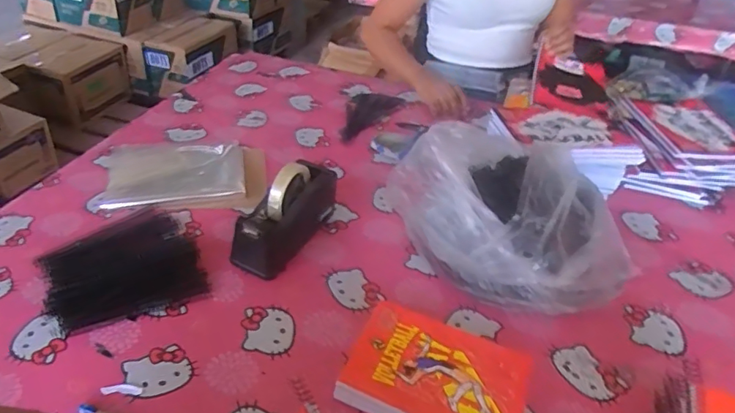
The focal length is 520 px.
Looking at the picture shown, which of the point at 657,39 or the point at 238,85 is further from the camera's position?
the point at 657,39

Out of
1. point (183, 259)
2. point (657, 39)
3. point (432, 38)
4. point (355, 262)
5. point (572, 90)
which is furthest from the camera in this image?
point (657, 39)

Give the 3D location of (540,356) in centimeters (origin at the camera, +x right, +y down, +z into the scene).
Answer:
(22.4, 20.1, 74.0)

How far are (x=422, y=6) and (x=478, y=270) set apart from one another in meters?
0.895

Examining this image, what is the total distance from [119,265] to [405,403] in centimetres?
44.9

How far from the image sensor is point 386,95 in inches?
54.67

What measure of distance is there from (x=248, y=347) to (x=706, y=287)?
0.723 meters

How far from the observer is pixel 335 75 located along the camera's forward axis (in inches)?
55.73

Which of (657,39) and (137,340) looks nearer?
(137,340)

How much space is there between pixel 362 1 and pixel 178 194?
1.848m

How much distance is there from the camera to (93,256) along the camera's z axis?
0.746 m

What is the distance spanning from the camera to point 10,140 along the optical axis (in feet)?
6.137

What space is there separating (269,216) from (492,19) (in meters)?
0.919

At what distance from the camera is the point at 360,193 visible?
3.351 feet

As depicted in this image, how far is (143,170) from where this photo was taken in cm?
95.2

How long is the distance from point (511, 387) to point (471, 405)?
0.055 meters

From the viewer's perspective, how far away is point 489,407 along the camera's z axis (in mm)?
626

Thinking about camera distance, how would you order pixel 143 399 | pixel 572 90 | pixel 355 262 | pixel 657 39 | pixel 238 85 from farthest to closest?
pixel 657 39 > pixel 238 85 > pixel 572 90 > pixel 355 262 > pixel 143 399

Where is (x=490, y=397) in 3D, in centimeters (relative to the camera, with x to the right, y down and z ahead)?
(13.9, 22.3, 63.6)

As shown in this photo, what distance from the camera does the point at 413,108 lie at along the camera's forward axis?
4.336ft

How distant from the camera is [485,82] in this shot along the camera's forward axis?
4.710 ft

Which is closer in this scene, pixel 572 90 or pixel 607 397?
pixel 607 397

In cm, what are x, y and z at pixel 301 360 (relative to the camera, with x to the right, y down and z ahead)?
(-9.0, 20.3, 68.2)
